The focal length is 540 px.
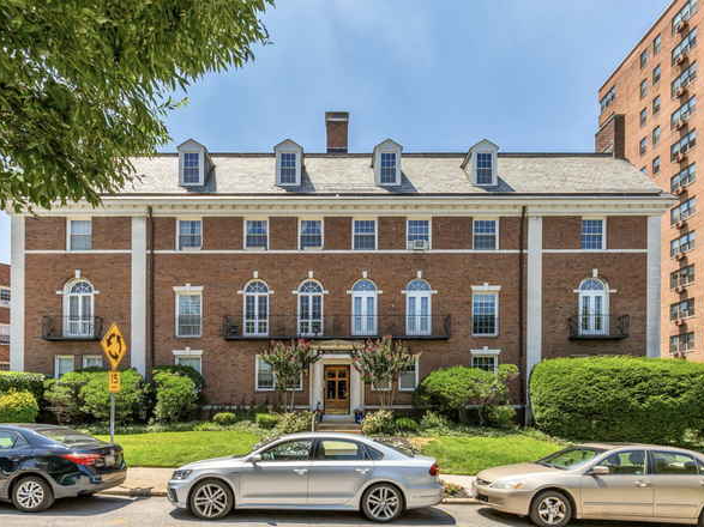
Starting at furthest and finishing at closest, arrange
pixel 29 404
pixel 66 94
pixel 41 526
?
pixel 29 404 > pixel 41 526 > pixel 66 94

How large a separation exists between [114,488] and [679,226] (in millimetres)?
41621

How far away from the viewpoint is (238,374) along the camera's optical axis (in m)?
21.0

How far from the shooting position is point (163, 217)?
21.4 m

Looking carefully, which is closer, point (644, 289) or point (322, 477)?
point (322, 477)

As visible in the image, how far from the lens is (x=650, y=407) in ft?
55.4

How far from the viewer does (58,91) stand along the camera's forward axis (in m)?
5.23

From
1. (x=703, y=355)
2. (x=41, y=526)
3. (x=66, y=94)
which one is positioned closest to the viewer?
(x=66, y=94)

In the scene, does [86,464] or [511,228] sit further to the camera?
[511,228]

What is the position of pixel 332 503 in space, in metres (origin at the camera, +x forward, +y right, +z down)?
(9.06, -0.32, 4.03)

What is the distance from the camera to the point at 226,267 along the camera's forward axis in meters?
21.4

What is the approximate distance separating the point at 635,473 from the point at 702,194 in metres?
35.1

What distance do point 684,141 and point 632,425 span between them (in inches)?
1215

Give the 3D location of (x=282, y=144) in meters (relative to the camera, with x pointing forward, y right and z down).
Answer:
(22.39, -2.89, -4.95)

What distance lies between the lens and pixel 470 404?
66.4ft

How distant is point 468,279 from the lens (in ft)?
70.2

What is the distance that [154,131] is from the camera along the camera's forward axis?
7.50 meters

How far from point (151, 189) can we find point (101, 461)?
47.0 feet

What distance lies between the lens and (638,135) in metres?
47.0

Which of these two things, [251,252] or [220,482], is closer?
[220,482]

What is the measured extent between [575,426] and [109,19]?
17.4 metres

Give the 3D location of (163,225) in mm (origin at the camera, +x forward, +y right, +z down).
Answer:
(21393, -7485, -1502)

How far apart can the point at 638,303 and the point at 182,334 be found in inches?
704
